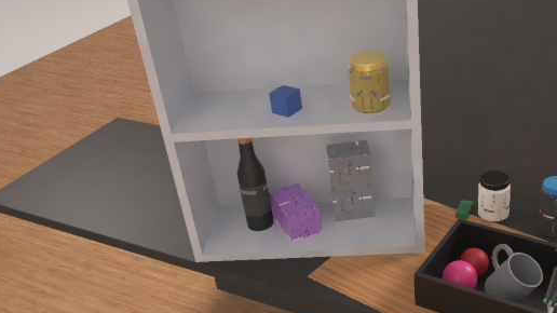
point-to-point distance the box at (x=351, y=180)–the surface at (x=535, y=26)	59 cm
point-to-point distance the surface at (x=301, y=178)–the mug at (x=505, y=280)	56 cm
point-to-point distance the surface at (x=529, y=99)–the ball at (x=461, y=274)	65 cm
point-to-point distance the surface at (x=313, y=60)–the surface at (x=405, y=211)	39 cm
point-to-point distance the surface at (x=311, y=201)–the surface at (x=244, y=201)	15 cm
